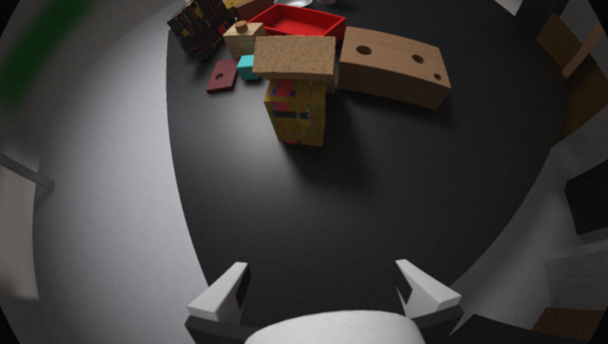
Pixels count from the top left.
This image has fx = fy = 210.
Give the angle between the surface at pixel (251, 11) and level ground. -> 90°.
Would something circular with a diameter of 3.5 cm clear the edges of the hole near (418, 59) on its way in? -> No.
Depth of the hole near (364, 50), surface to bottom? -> 1.5 cm.
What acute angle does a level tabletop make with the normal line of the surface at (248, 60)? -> 90°.
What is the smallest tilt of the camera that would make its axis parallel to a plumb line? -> 21°.
